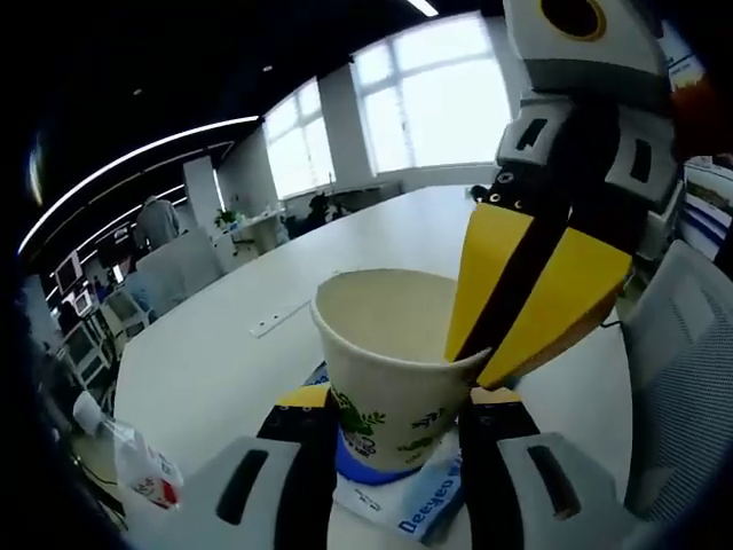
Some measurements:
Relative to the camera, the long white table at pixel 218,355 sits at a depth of 0.363 metres.
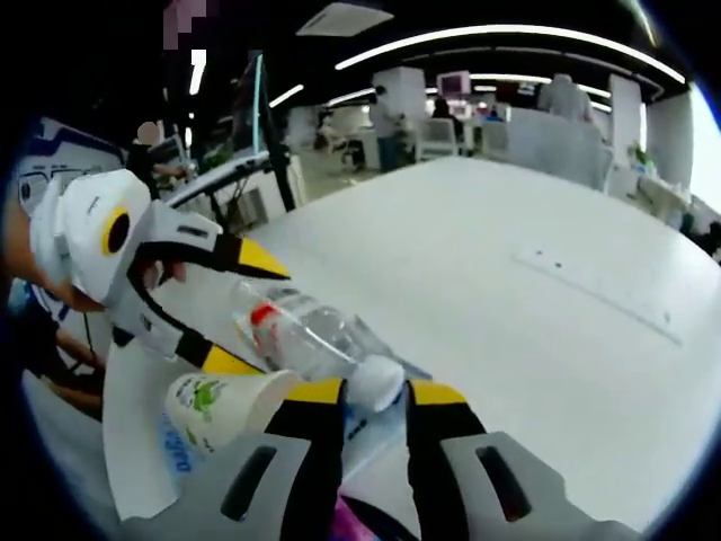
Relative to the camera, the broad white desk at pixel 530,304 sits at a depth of 0.197 metres.
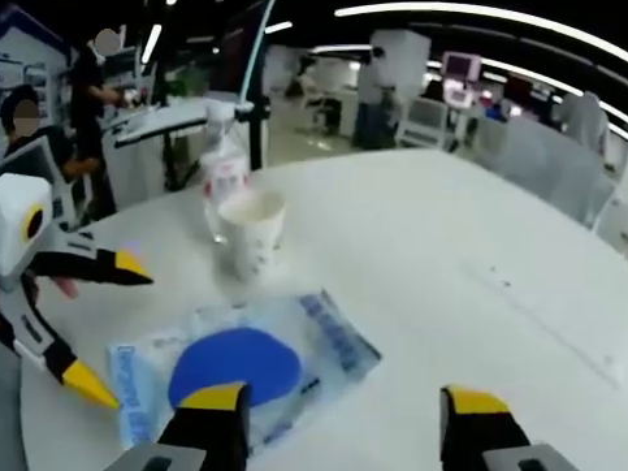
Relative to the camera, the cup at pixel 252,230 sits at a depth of 0.245 metres.
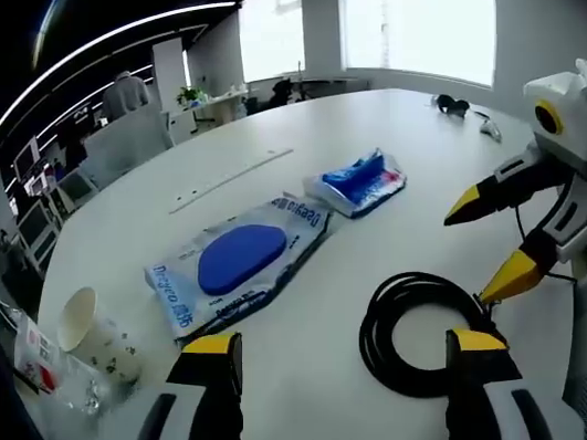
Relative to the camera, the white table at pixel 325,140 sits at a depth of 0.540 metres.
